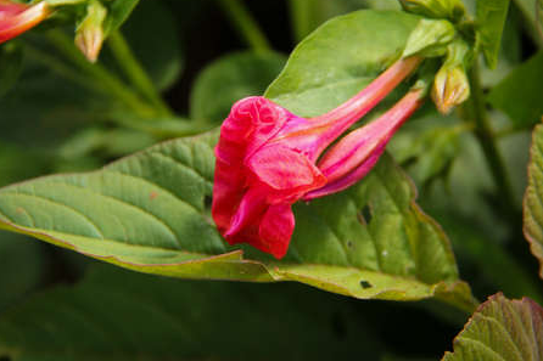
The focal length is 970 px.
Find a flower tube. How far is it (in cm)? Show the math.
Position in the image: (280, 162)
Opposite edges: (217, 225), (419, 57)
Apparent size = sqrt((419 - 217)**2 + (225 - 57)**2) = 263 px
Actual size ~ 3.7 cm
Depth = focal length * actual size / apparent size = 970 * 3.7 / 263 = 13.6 cm
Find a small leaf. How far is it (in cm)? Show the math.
Position in the image: (341, 60)
Opposite edges: (278, 101), (413, 15)
Apparent size = sqrt((413 - 278)**2 + (101 - 15)**2) = 160 px
Actual size ~ 2.5 cm
Depth = focal length * actual size / apparent size = 970 * 2.5 / 160 = 15.2 cm
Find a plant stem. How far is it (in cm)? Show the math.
Position in the image: (491, 146)
Opposite edges: (470, 67), (516, 230)
Apparent size = sqrt((516 - 470)**2 + (230 - 67)**2) = 169 px
Actual size ~ 3.0 cm
Depth = focal length * actual size / apparent size = 970 * 3.0 / 169 = 17.2 cm
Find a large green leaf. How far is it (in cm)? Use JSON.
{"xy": [186, 233], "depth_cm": 15.3}
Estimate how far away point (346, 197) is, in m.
0.155
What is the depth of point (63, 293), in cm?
18.9
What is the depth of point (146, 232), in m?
0.152
